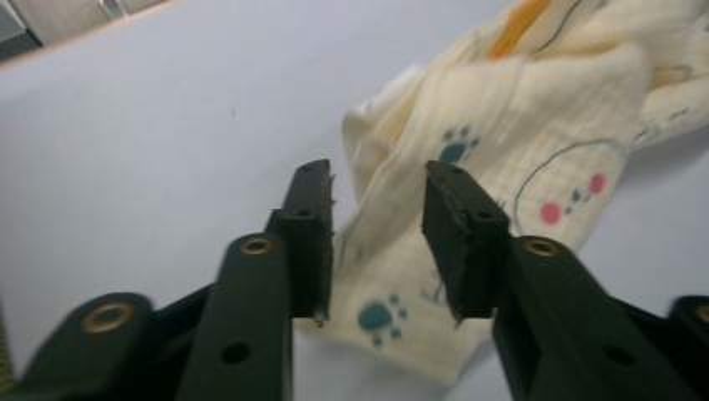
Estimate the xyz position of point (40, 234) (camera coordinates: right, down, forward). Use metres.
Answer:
(-0.151, 0.016, 0.173)

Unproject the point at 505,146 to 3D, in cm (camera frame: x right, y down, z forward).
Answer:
(5.1, -1.9, 12.3)

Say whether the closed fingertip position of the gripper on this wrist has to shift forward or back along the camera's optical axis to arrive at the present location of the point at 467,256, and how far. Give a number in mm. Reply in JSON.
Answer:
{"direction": "back", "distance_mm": 37}

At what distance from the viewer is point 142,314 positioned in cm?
5.6

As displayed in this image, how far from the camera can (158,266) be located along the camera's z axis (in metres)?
0.17

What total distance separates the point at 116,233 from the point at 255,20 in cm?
17.3

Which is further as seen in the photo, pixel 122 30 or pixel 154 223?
pixel 122 30

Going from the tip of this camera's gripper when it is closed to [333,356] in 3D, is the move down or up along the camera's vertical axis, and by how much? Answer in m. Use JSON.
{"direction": "down", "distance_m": 0.061}

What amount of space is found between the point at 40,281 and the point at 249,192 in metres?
0.10

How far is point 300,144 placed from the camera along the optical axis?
20.0 cm

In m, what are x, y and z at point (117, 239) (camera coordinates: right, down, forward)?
(-0.113, 0.019, 0.172)

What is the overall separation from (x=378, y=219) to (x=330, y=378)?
72mm

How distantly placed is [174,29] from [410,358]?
0.26 m

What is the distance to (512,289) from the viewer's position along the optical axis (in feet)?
0.23

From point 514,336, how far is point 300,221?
47 mm

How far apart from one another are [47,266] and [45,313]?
23mm

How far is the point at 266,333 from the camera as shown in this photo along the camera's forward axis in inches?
2.06

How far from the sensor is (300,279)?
0.252 feet

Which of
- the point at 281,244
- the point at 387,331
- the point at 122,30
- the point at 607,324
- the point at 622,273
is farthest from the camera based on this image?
the point at 122,30

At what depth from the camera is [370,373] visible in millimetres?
142

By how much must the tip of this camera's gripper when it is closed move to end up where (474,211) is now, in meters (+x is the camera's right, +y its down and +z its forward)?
(0.015, 0.000, -0.035)

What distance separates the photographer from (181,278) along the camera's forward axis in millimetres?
162

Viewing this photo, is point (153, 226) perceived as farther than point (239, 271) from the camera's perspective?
Yes

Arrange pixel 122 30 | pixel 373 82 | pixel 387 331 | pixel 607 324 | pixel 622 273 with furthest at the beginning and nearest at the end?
pixel 122 30
pixel 373 82
pixel 622 273
pixel 387 331
pixel 607 324

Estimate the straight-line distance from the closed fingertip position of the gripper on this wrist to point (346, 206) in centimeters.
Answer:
7.0

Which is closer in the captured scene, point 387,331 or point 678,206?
point 387,331

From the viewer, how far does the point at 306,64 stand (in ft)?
0.77
